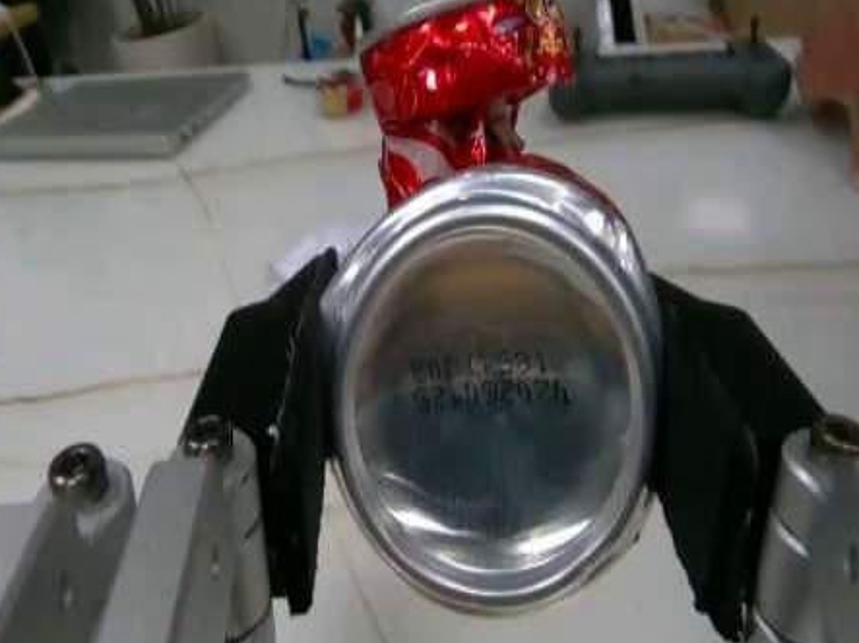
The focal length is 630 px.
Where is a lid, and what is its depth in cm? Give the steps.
Pixel: (493, 314)
Endpoints: (335, 401), (656, 375)
Apparent span = sqrt((656 - 335)**2 + (401 - 375)**2) = 322 px
Actual span ~ 5.6 cm
Depth = focal length * actual span / apparent span = 630 * 5.6 / 322 = 11.0 cm
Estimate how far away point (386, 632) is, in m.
0.275
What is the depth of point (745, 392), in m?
0.090
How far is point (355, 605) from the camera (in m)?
0.286
